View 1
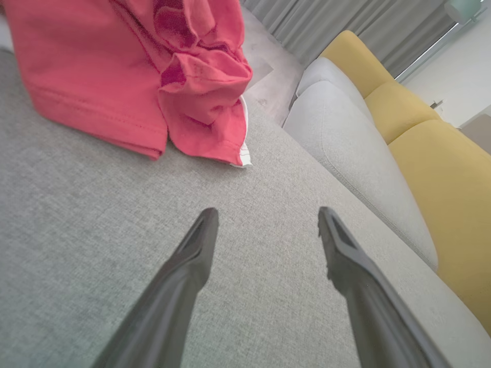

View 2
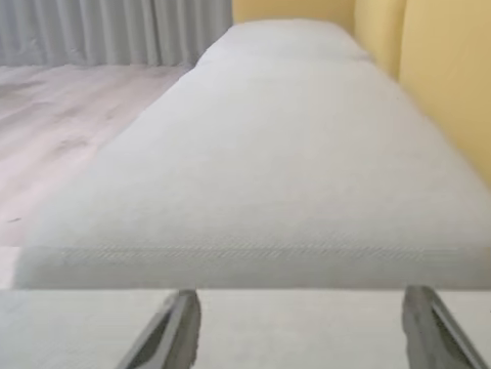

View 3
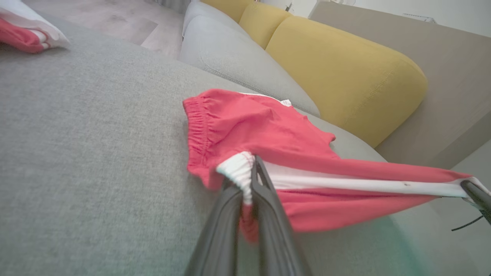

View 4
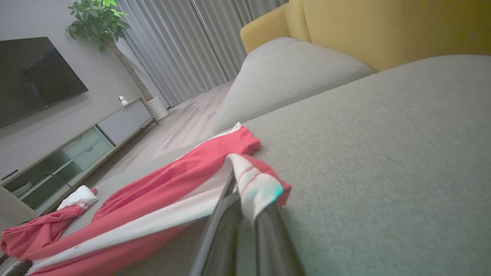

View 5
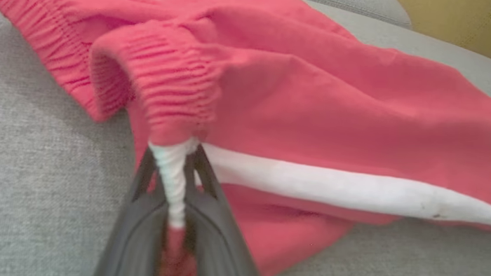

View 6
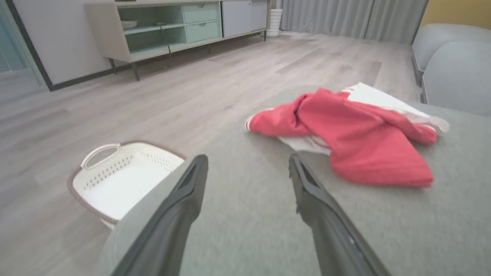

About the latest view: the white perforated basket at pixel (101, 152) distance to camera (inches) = 23
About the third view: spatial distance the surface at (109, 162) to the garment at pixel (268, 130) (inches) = 6
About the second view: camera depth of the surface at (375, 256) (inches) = 19
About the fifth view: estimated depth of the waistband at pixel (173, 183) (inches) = 3
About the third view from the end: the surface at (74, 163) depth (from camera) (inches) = 72
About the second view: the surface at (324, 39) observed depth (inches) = 71
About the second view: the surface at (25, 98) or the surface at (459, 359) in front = surface at (459, 359)
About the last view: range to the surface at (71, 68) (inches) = 58
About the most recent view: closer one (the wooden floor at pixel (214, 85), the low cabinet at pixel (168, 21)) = wooden floor
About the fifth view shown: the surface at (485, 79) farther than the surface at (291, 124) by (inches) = 11
